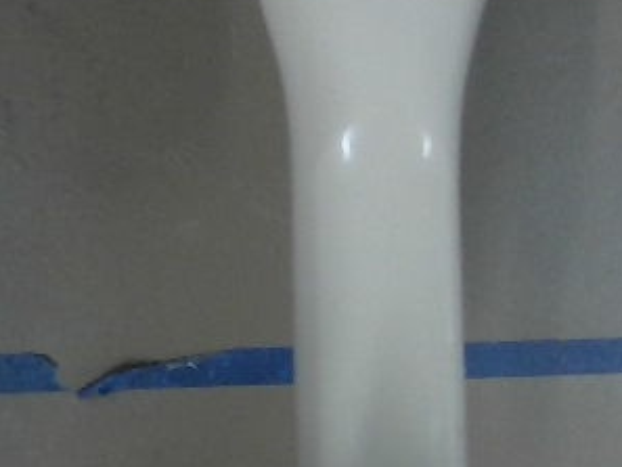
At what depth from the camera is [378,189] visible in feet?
0.443

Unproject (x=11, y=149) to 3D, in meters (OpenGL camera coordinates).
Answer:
(-0.064, 0.018, -0.208)

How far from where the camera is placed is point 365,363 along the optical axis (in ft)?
0.442

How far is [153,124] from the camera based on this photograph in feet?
0.697

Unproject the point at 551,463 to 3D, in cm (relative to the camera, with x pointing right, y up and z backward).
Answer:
(6.4, -6.1, -25.5)

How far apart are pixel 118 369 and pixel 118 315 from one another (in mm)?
14

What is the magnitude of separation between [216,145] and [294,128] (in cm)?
7.4

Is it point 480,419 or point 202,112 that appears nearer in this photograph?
point 202,112

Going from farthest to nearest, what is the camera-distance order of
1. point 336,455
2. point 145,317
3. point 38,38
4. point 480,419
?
point 480,419 → point 145,317 → point 38,38 → point 336,455

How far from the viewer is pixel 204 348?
22.9cm

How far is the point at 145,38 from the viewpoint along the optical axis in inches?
8.15

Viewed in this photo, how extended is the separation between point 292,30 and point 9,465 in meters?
0.140

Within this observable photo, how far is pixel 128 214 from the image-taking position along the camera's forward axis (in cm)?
21.7

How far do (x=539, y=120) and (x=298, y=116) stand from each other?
0.101 metres

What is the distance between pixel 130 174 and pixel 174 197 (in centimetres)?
1.1

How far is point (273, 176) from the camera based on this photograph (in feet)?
0.723

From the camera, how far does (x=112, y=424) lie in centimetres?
23.0

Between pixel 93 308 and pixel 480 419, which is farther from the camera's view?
pixel 480 419

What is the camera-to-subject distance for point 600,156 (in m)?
0.232

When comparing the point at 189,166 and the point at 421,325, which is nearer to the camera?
the point at 421,325

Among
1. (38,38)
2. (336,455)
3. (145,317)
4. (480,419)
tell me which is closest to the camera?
(336,455)

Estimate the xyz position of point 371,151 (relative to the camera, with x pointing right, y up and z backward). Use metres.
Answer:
(0.008, 0.011, -0.135)

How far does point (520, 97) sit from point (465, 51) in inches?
3.38
